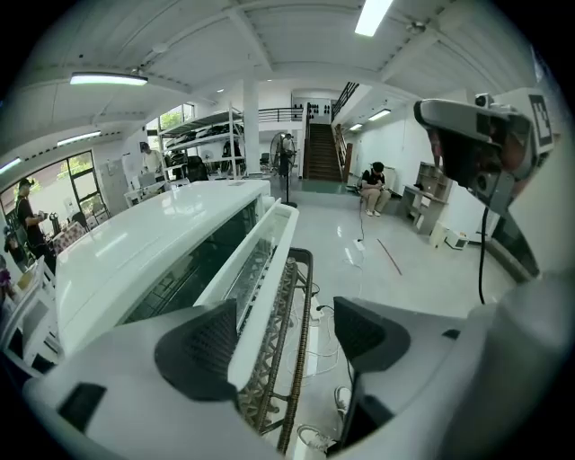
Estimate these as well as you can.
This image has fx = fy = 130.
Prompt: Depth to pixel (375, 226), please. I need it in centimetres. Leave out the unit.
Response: 214.2

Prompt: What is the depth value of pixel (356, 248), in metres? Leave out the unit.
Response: 1.576

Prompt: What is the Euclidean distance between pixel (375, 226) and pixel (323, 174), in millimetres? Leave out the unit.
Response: 3465

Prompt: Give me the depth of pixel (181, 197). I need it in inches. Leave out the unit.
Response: 9.0

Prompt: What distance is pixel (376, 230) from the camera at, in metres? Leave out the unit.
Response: 2.022

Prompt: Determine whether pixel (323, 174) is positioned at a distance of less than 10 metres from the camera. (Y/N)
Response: Y.

